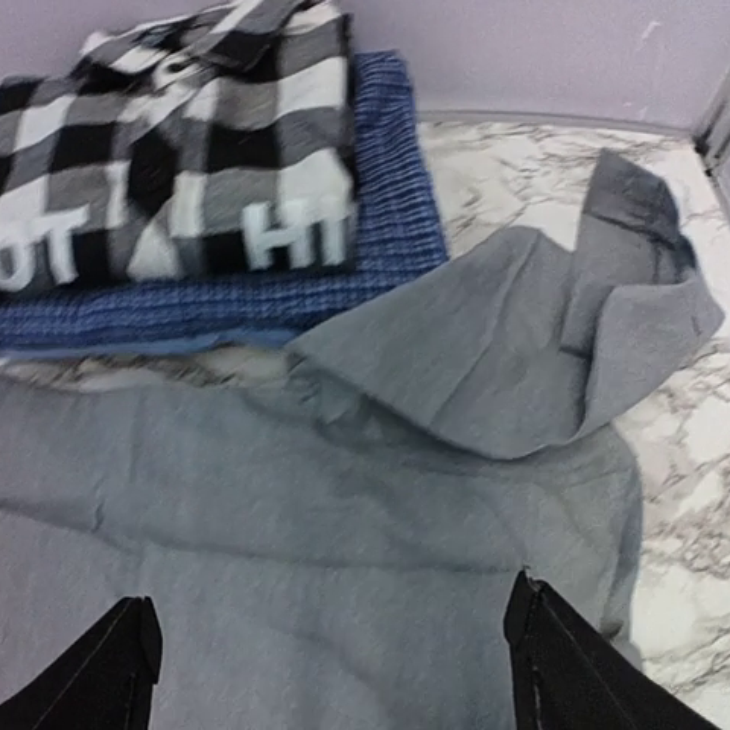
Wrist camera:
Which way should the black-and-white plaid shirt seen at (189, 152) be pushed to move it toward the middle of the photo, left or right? right
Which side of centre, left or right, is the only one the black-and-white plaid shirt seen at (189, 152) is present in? left
